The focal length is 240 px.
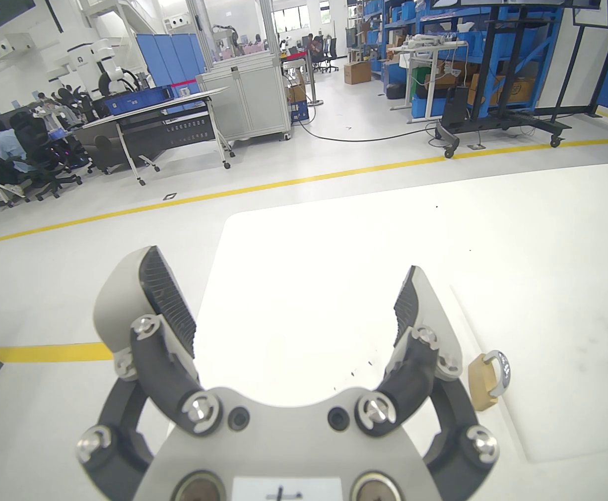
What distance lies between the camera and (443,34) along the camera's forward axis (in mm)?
2471

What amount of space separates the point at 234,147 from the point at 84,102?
191.8 cm

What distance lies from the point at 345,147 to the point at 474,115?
119.5 centimetres

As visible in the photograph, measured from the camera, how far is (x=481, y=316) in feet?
0.93

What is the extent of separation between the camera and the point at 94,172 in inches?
126.42

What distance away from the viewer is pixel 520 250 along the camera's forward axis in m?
0.35

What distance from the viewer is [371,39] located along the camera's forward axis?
18.039ft

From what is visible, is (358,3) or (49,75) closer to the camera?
(49,75)

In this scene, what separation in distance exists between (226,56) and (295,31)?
4521 millimetres

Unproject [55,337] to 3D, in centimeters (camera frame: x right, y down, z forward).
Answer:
(-139.4, 48.9, 117.4)

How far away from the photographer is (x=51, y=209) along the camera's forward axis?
255.3 cm

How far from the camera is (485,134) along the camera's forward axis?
2242 millimetres

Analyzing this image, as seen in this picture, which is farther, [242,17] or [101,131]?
[242,17]

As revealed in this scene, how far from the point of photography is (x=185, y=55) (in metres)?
5.14

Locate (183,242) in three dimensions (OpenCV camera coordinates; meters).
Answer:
(-0.869, -0.060, 1.669)

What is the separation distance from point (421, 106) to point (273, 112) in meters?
1.81

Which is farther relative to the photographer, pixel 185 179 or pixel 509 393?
pixel 185 179

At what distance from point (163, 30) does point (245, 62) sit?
4991 mm

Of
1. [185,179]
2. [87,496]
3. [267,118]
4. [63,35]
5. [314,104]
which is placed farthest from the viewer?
[63,35]

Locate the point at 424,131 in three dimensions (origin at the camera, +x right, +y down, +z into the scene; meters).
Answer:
(1.308, -1.299, 2.605)

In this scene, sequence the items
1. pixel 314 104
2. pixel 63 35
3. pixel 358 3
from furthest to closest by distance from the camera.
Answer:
pixel 63 35 > pixel 358 3 > pixel 314 104

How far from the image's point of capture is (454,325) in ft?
0.92

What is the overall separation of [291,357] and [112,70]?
3911 mm
